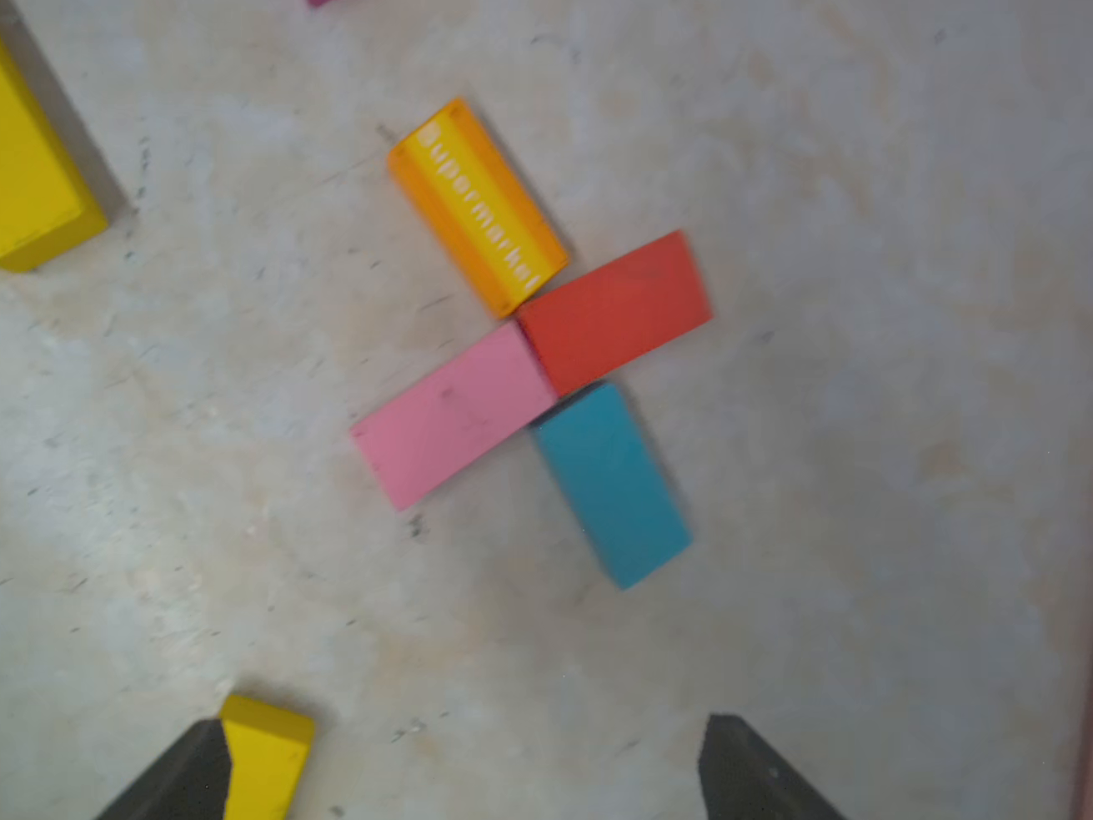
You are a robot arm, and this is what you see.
Let's figure out how wide the pale pink block at [453, 416] is. I need it in cm. No need to be exact.
=> 3
In the real world, how long is the pale pink block at [453, 416]? I need it in cm. No need to be exact.
=> 6
